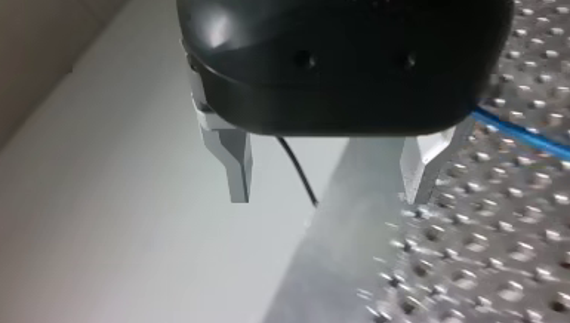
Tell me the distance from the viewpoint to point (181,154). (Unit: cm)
About 152.8 centimetres.
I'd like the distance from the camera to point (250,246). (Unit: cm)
About 116.6 centimetres.
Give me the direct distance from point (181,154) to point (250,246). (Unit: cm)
About 50.8 centimetres.
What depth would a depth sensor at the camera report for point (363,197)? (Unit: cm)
About 25.9 centimetres.
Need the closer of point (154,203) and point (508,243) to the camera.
Point (508,243).
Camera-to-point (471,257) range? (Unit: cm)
About 21.3 centimetres.
